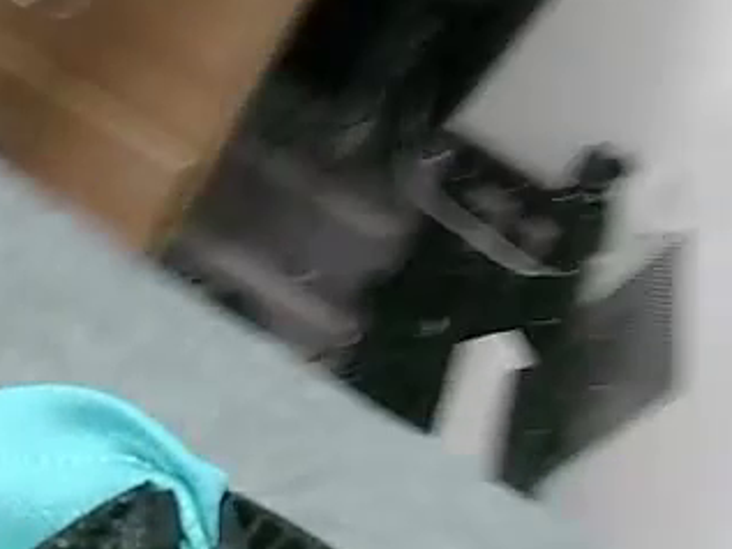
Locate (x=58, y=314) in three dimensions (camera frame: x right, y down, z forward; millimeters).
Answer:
(-140, 18, 468)

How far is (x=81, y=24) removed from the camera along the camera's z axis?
1.04m

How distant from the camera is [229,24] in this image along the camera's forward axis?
102.3cm

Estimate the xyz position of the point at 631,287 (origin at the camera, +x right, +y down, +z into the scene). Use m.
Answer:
(0.285, 0.016, 1.181)

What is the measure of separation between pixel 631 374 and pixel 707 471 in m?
0.18

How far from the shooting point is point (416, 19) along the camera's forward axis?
1.34m

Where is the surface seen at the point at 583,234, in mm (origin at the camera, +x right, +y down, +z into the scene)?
(256, -46, 1298)

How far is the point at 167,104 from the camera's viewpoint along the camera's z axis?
106.7 cm

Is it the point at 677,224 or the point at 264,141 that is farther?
the point at 264,141

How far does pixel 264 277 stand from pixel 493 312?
28.0cm

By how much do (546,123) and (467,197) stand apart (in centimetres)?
14.4

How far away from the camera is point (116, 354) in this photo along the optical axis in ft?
1.53

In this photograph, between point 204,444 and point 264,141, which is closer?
point 204,444

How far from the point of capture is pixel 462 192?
1.39m

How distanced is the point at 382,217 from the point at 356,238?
61mm

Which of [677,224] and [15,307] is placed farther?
[677,224]

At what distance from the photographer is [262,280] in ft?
4.18

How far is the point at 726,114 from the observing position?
117.7cm

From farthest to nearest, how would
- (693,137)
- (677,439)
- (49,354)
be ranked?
(693,137) > (677,439) > (49,354)

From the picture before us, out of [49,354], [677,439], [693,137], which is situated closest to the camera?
[49,354]

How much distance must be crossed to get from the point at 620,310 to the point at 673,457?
0.24 metres

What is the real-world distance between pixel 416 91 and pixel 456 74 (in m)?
0.05

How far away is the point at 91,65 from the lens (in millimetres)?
1060
